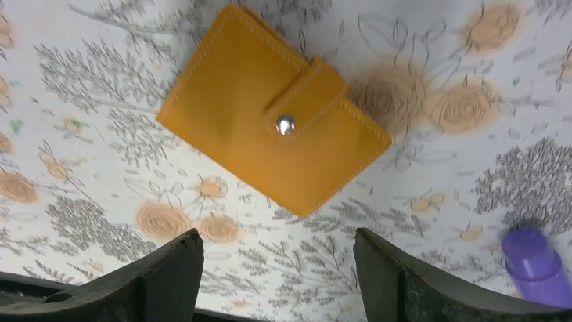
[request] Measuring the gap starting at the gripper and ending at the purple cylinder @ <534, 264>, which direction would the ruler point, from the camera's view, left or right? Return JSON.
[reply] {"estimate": "right"}
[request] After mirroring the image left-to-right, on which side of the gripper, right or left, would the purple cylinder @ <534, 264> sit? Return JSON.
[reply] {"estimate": "left"}
